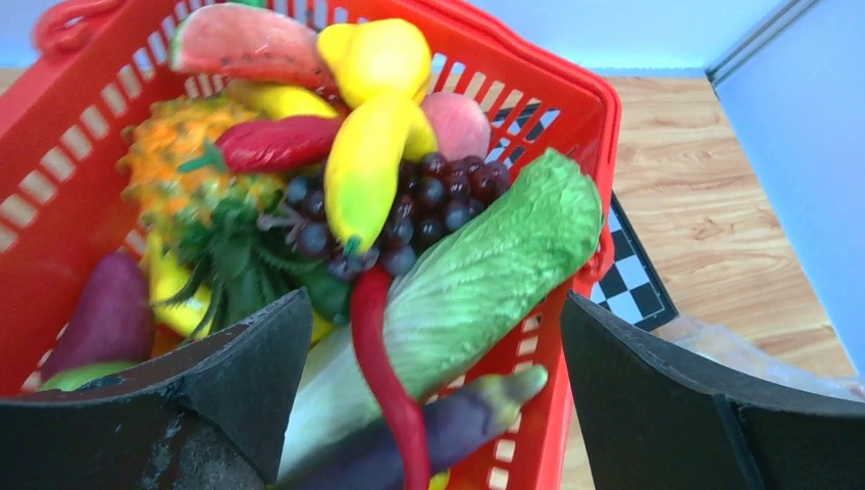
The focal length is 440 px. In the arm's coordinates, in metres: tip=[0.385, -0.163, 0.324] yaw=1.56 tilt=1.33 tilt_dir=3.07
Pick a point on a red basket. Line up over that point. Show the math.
Red basket: at (85, 92)
Spot straight below the gripper: (389, 357)
Gap right in the image ≈ -0.177 m
Gap up in the image ≈ 0.128 m
Image right, in the arm's axes = (cos(yaw), sin(yaw)) = (cos(1.56), sin(1.56)) = (0.011, 1.000)
Image up, in the arm's axes = (-sin(yaw), cos(yaw)) = (-1.000, 0.011)
Move = gap right × image right + gap up × image up = -0.177 × (0.011, 1.000) + 0.128 × (-1.000, 0.011) = (-0.130, -0.176) m
Target = tip + move = (0.385, -0.163) + (-0.130, -0.176) = (0.255, -0.339) m
Distance to move = √((-0.130)² + (-0.176)²) = 0.219 m
Already lined up (within 0.02 m)? 0.219 ≥ 0.02, so no
